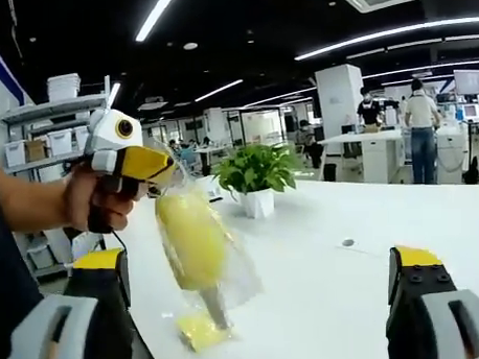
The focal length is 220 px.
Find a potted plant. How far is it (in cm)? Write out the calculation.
Pixel: (258, 170)
Edge pixels: (240, 194), (289, 148)
Span in the image = sqrt((289 - 240)**2 + (194 - 148)**2) = 67 px
Actual span ~ 28.7 cm
Depth = focal length * actual span / span in the image = 220 * 28.7 / 67 = 94.2 cm
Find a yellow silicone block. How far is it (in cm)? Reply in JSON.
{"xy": [196, 237], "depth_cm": 13.3}
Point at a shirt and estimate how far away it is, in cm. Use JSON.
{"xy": [420, 106], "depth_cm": 206.4}
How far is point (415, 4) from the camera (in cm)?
205.5
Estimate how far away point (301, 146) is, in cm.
490.6
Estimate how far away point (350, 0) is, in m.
1.88
